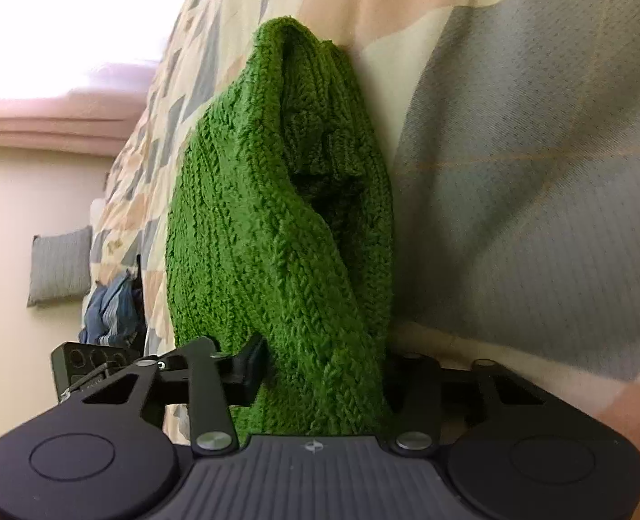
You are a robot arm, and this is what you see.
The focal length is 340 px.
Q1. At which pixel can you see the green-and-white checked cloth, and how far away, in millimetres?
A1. can't see any green-and-white checked cloth

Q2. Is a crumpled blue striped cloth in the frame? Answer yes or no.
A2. yes

